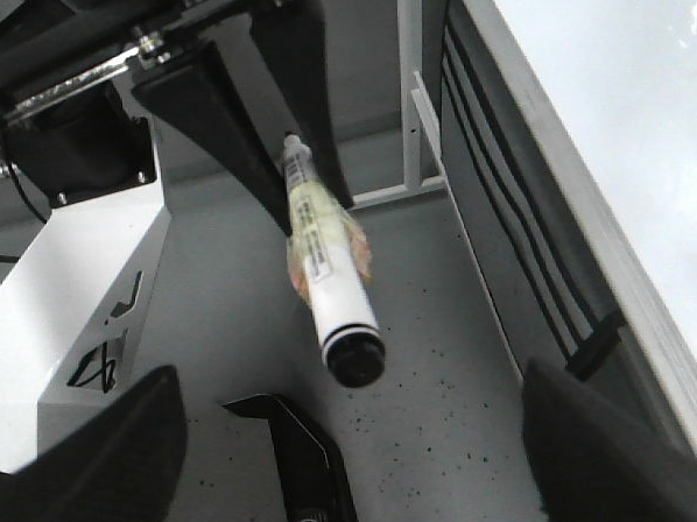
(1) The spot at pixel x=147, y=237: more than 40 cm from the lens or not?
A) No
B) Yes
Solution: B) Yes
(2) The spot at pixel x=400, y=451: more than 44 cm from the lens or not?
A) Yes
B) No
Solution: A) Yes
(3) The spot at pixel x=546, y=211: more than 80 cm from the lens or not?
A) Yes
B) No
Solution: B) No
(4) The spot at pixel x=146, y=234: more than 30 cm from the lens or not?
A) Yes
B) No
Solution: A) Yes
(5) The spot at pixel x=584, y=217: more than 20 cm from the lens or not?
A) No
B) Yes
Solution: B) Yes
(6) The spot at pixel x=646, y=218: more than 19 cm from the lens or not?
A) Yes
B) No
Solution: A) Yes
